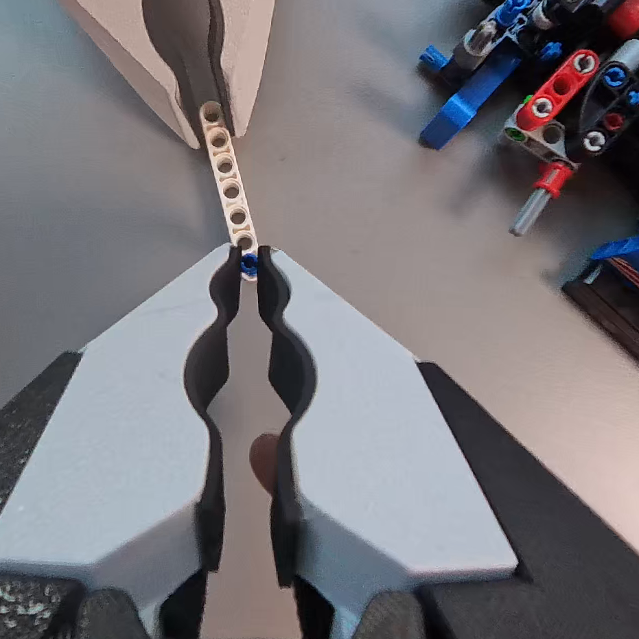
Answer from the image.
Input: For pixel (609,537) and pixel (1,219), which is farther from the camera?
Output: Pixel (1,219).
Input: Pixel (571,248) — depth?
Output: 18.1 centimetres.
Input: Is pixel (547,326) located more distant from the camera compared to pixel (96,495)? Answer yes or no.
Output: Yes.
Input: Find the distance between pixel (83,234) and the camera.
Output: 16.5 centimetres.
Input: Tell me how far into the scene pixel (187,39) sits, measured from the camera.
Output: 16.8 centimetres.
